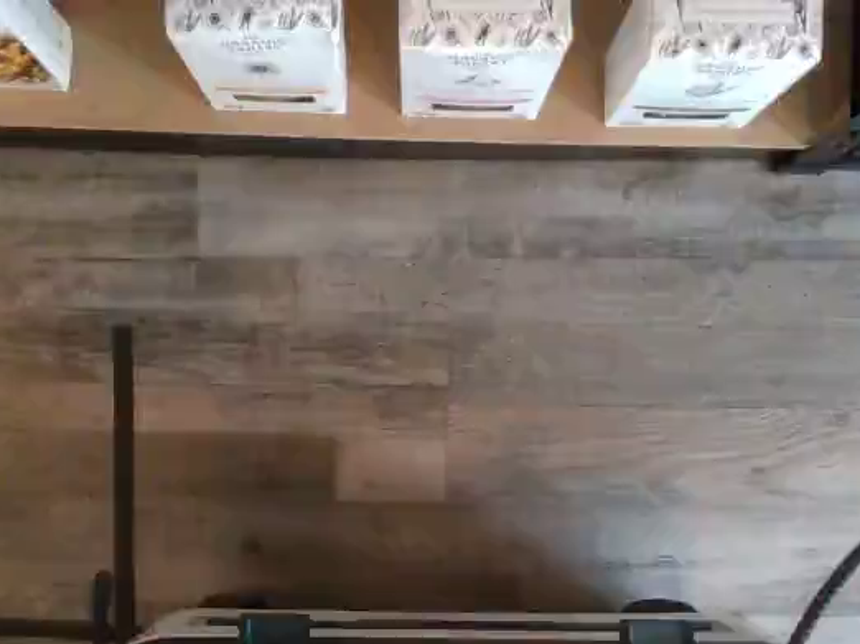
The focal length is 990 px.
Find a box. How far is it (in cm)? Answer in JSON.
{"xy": [254, 53], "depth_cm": 75.6}
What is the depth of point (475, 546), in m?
0.964
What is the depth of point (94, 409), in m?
0.976
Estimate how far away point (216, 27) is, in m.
0.722
